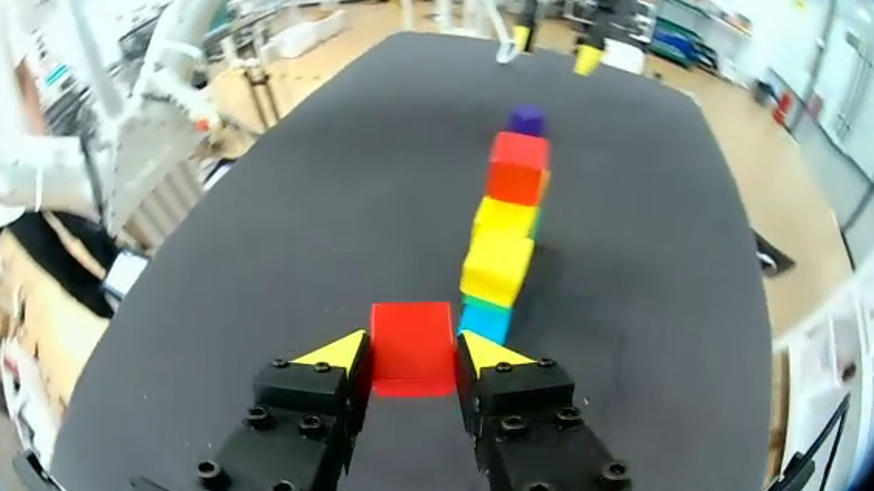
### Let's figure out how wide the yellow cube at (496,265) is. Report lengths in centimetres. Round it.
3 centimetres

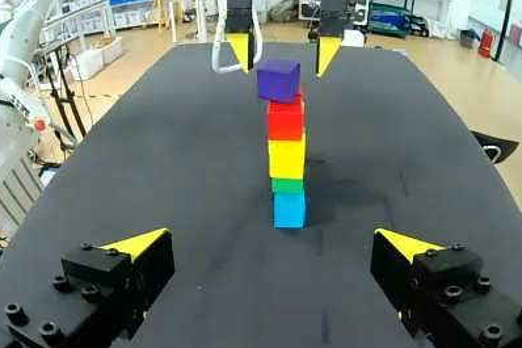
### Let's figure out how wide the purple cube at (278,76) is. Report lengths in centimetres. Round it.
3 centimetres

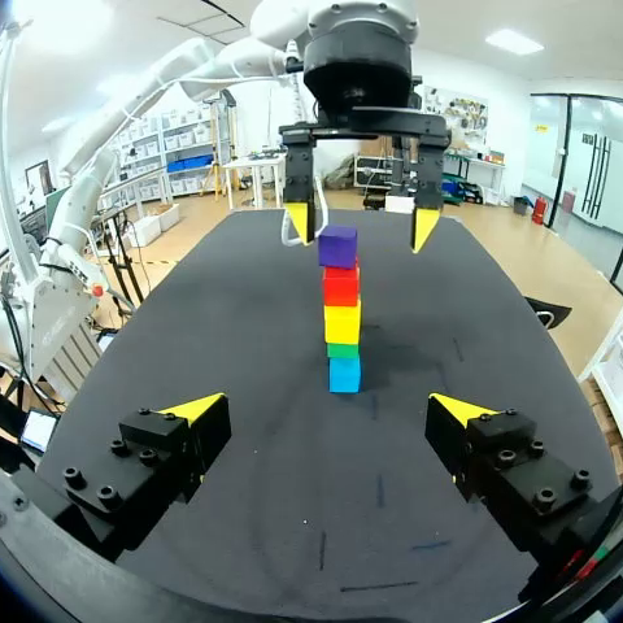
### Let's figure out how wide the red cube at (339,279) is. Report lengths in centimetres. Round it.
3 centimetres

